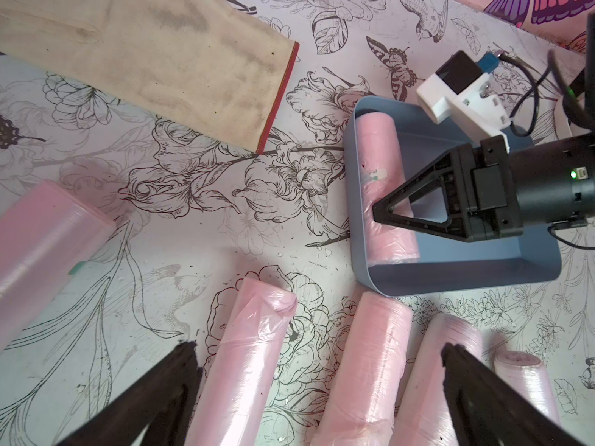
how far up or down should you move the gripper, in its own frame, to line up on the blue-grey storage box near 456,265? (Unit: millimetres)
down: 96 millimeters
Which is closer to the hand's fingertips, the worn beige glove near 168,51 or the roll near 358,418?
the roll
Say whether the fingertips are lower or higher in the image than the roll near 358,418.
higher
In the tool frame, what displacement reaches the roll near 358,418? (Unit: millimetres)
right: 26 millimeters; down: 119 millimeters; forward: 40 millimeters
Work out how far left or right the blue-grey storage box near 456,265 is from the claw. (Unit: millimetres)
right: 157 millimeters
